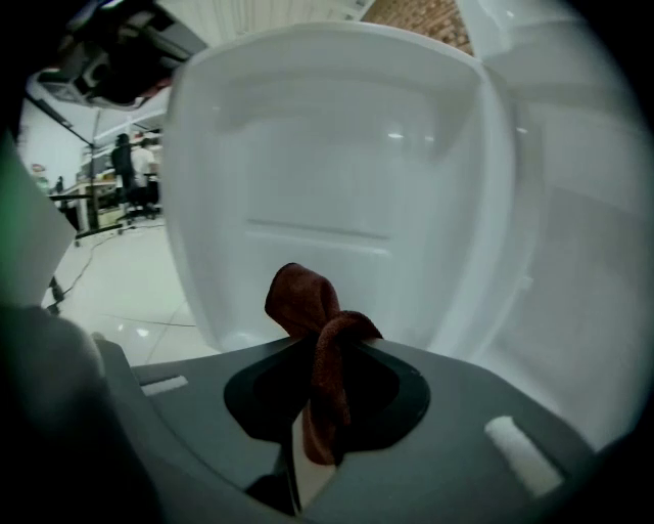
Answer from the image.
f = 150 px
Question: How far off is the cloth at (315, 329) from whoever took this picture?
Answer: 10 cm

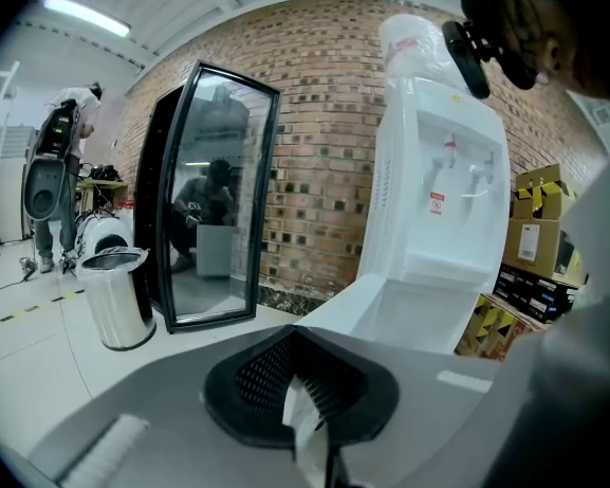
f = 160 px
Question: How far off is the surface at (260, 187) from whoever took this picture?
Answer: 59 cm

